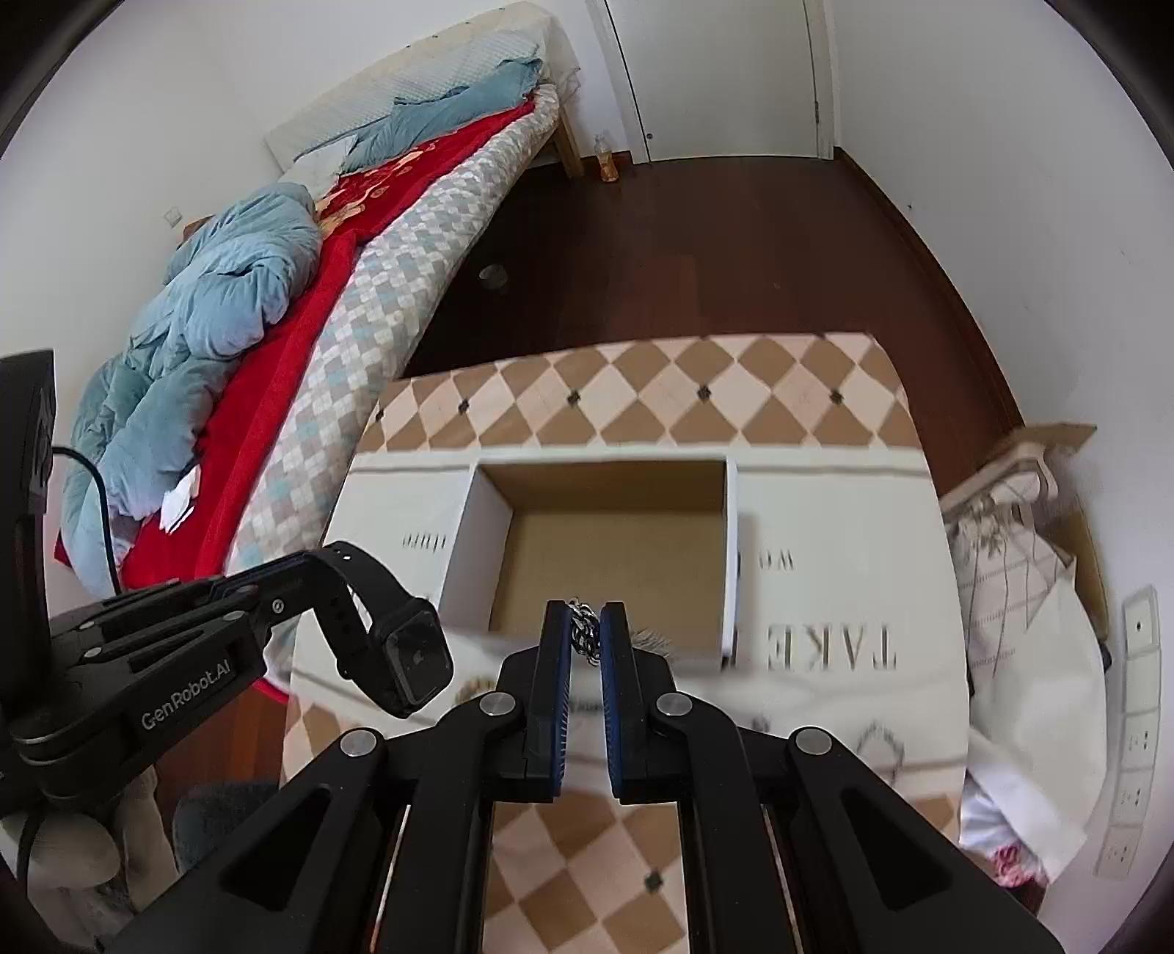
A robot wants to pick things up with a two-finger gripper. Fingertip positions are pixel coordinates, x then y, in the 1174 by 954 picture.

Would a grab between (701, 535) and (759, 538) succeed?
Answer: Yes

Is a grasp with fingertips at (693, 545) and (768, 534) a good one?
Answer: Yes

